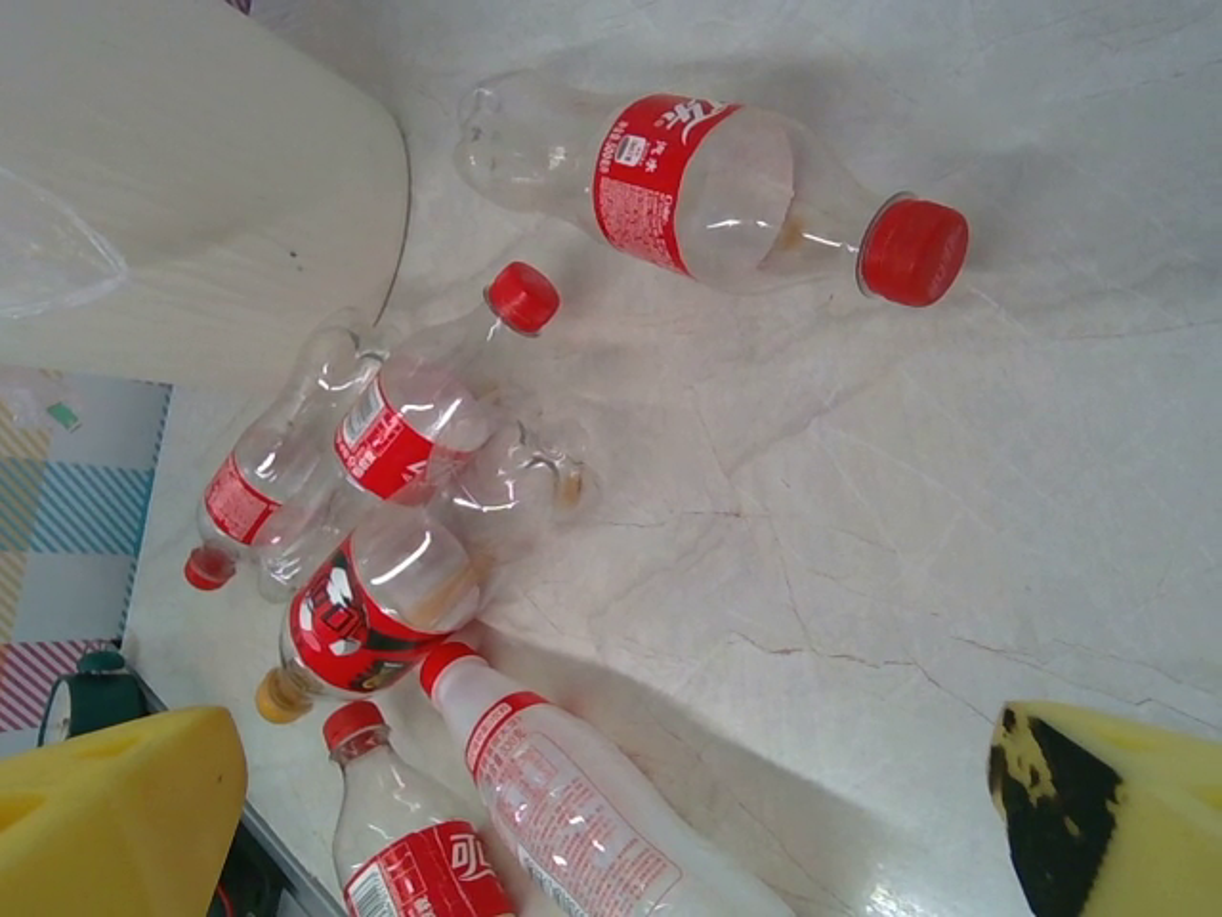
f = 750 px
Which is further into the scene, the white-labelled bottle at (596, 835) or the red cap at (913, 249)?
The white-labelled bottle is the farther one.

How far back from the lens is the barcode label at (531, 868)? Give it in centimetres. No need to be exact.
The depth is 27 cm.

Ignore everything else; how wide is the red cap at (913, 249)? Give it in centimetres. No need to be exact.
3 cm wide.

